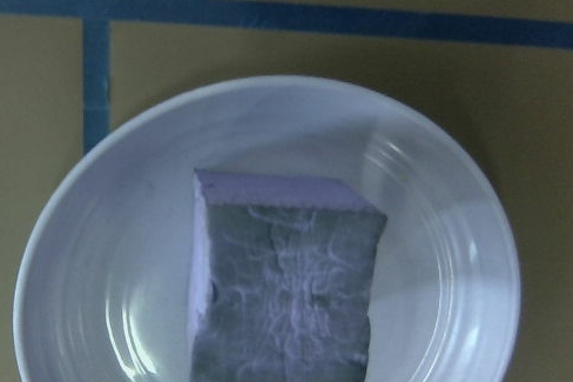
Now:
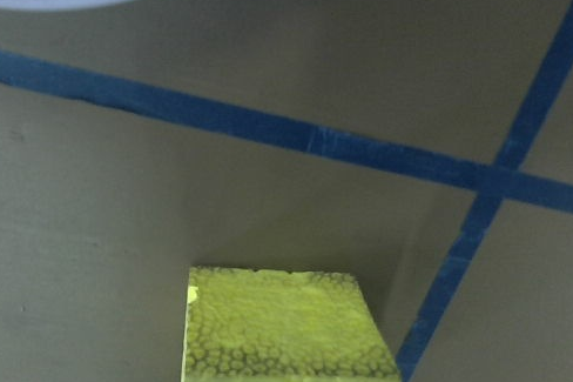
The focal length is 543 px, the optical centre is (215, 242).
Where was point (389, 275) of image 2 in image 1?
out of view
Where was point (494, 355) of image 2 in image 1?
out of view
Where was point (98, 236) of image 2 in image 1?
out of view
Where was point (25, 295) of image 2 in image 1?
out of view
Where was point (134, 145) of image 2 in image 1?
out of view
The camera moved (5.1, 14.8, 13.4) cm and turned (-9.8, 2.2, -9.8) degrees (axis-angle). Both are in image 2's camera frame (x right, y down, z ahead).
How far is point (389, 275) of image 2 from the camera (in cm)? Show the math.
Match in image 1: out of view, so can't triangulate
Estimated depth ≈ 20.0 cm
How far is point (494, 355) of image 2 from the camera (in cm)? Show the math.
Match in image 1: out of view, so can't triangulate
Estimated depth ≈ 21.9 cm
